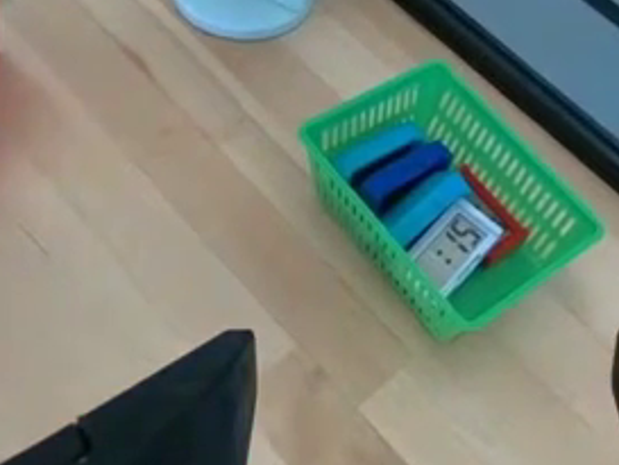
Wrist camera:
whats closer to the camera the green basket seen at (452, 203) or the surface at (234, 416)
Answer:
the surface at (234, 416)
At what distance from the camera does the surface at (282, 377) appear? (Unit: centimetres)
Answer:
40.4 centimetres
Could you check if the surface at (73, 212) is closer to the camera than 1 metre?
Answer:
yes
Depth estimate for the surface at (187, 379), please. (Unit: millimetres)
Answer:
87 millimetres
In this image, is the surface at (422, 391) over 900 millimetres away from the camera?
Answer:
no
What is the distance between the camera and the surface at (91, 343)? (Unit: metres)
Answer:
0.405 metres
